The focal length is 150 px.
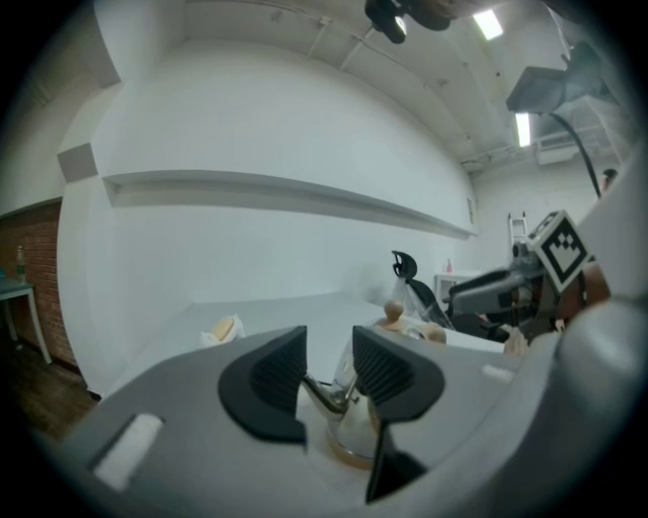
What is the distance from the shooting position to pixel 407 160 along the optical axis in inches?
52.81

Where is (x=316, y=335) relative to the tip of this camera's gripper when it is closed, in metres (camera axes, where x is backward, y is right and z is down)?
(-0.401, -0.041, 0.231)

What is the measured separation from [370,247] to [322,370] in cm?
106.1

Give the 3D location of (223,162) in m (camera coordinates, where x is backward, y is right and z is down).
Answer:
(-0.633, -0.528, -0.484)

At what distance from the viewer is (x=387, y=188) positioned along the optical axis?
1156 millimetres

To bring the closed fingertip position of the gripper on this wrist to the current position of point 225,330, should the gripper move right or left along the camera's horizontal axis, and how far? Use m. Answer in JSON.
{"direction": "left", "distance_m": 0.317}

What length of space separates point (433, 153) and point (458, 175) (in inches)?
42.97

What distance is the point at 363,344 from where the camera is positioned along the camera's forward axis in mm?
95

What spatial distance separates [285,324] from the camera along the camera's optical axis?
0.59 metres

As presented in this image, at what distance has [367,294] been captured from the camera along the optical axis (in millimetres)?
1253

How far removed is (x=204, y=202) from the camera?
2.359 feet

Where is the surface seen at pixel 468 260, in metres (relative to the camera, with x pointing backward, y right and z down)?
(-2.566, 3.031, 0.098)

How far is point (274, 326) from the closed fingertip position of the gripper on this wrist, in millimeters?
551

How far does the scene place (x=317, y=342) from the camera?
1.524 feet

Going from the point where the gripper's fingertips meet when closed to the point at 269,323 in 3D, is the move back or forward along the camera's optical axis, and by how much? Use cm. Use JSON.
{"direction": "forward", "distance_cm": 47.8}

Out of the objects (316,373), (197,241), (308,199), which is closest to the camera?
(316,373)

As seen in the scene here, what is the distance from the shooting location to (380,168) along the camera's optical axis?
113.0 centimetres

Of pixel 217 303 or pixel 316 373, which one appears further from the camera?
pixel 217 303

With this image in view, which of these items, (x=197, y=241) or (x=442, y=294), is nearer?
(x=197, y=241)

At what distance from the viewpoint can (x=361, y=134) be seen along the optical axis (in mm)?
1064

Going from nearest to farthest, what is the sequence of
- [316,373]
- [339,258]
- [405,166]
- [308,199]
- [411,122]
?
[316,373] < [308,199] < [339,258] < [405,166] < [411,122]

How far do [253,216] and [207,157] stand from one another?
1.366 feet

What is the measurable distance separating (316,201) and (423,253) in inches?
56.08

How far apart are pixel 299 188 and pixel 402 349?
1.01 m

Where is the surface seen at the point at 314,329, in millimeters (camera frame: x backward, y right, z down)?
(-555, -43, 283)

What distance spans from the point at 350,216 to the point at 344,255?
1.028 feet

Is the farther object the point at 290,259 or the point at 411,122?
the point at 411,122
